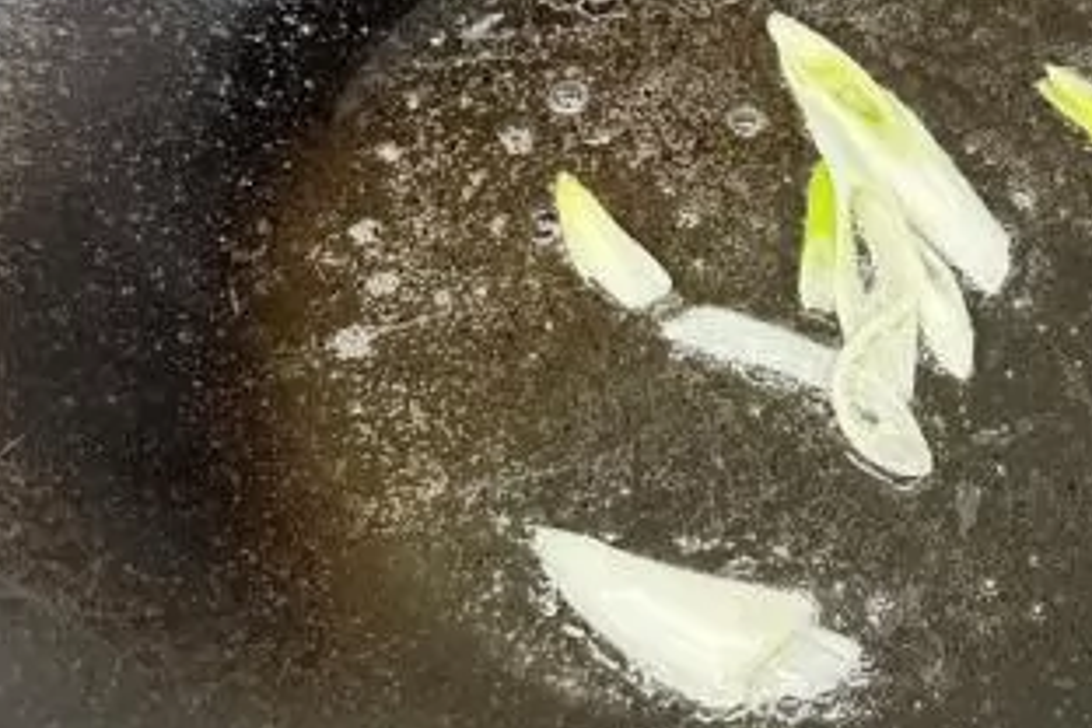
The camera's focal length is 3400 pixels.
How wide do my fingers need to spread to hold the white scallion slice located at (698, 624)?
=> 17 millimetres
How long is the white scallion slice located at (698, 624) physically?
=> 48 millimetres
